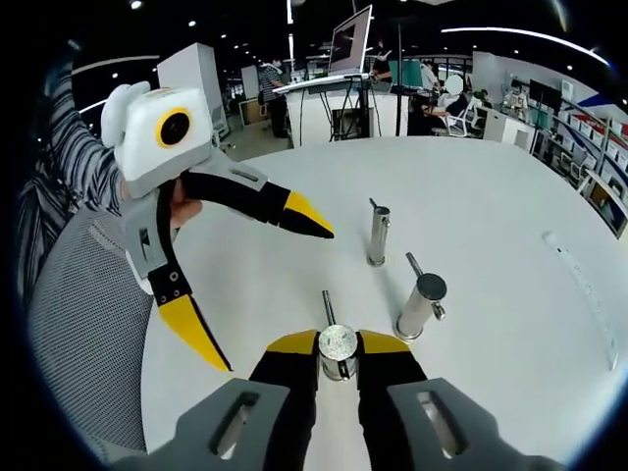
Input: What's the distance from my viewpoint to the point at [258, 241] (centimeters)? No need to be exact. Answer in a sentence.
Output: The camera is separated from the point at [258, 241] by 25 centimeters.
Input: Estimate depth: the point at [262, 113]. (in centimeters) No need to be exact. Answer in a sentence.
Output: From the viewpoint of this photo, the point at [262, 113] is 387 centimeters away.
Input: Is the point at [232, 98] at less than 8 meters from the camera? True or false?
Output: True
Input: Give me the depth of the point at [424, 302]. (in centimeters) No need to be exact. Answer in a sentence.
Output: The distance between the lens and the point at [424, 302] is 11 centimeters.
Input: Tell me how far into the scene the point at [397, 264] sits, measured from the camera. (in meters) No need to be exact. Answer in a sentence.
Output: Seen from the camera, the point at [397, 264] lies at a depth of 0.20 meters.
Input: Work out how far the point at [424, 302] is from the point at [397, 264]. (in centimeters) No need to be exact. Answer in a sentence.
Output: Taking depth into account, the point at [424, 302] and the point at [397, 264] are 10 centimeters apart.
